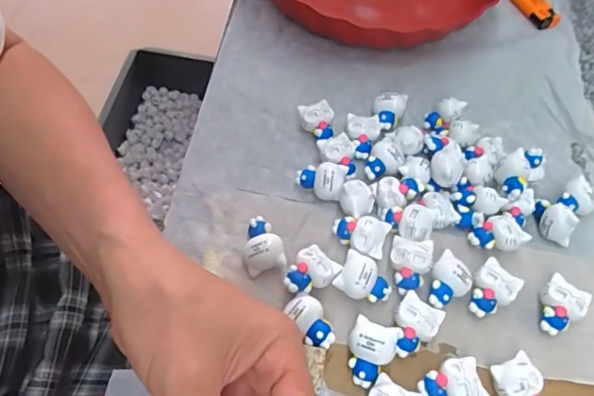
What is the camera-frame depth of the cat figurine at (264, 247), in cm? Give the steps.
Opposite edges: (258, 215), (258, 276)
Real size across the line of sight ≈ 3.8 cm
Size in the image = 276 − 215 = 61 px
Focal length ≈ 500 px
Depth = focal length × real size ÷ size in the image = 500 × 3.8 ÷ 61 = 31.1 cm
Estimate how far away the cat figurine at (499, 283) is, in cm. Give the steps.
Opposite edges: (508, 272), (473, 315)
Real size across the line of sight ≈ 3.4 cm
Size in the image = √((508 − 473)² + (315 − 272)²) = 55 px
Depth = focal length × real size ÷ size in the image = 500 × 3.4 ÷ 55 = 30.9 cm
